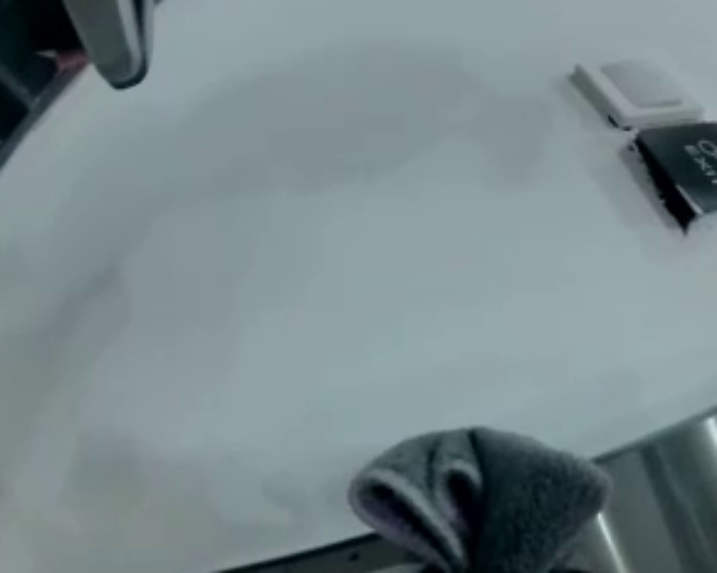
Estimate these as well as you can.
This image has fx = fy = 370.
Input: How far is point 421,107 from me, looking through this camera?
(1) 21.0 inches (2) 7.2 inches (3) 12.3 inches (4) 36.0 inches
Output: 3
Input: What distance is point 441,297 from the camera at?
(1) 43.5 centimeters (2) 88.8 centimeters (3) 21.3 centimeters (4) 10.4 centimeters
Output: 3
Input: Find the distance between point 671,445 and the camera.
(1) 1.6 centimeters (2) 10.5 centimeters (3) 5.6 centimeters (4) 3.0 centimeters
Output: 2
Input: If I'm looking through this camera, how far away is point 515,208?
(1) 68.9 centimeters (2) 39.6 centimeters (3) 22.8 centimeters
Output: 3
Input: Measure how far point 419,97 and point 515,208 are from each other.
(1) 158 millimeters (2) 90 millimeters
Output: 1
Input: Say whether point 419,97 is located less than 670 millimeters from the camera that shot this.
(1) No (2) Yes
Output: 2
